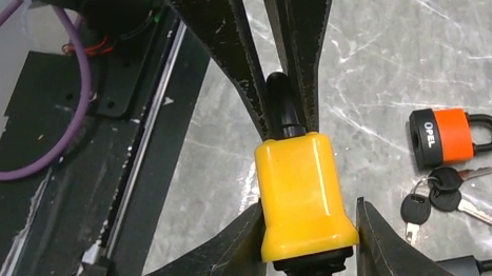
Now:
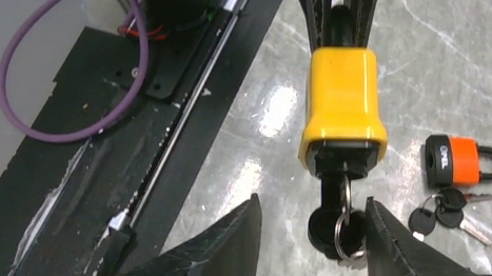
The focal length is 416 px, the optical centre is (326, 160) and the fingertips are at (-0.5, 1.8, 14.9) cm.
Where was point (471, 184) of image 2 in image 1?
[466, 160]
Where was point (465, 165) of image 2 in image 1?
[455, 140]
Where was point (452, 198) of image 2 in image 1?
[446, 178]
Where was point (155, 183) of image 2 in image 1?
[127, 207]
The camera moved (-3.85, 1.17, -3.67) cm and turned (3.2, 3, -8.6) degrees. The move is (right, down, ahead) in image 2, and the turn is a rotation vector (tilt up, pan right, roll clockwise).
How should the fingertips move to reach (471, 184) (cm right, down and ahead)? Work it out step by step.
Match in image 1: (466, 160)
Lens distortion: small
With the camera's turn undone = (466, 160) rotated by (-3.2, -3, 8.6) degrees = (439, 202)
Disparity in x = 439 - 471 = -32 px
Pixels from centre = 439 - 326 = 113 px
Depth = (focal length × move right - pixels from centre × move ahead) / disparity = (416 × (-3.85) - 113 × (-3.67)) / (-32) = (-1601.6 - (-414.71)) / (-32) = -1186.89 / (-32) = 37.1 cm
Right of the camera ≈ 13.1 cm
Down from the camera ≈ 2.2 cm
From the fingertips = (right, down, depth) - fingertips = (13.1, 2.2, 37.1) - (-0.5, 1.8, 14.9) = (13.6, 0.4, 22.2) cm
If I closed now, would that point be between the fingertips? no
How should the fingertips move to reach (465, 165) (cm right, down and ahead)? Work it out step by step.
Match in image 1: (455, 140)
Lens distortion: small
With the camera's turn undone = (455, 140) rotated by (-3.2, -3, 8.6) degrees = (431, 181)
Disparity in x = 431 - 465 = -34 px
Pixels from centre = 431 - 326 = 105 px
Depth = (focal length × move right - pixels from centre × move ahead) / disparity = (416 × (-3.85) - 105 × (-3.67)) / (-34) = (-1601.6 - (-385.35)) / (-34) = -1216.25 / (-34) = 35.8 cm
Right of the camera = (x - centre x) × depth / focal length = (465 - 326) × 35.8 / 416 = 12.0 cm
Down from the camera = (y - centre y) × depth / focal length = (165 - 160) × 35.8 / 416 = 0.4 cm
From the fingertips = (right, down, depth) - fingertips = (12.0, 0.4, 35.8) - (-0.5, 1.8, 14.9) = (12.5, -1.4, 20.9) cm
If I closed now, would that point be between the fingertips? no
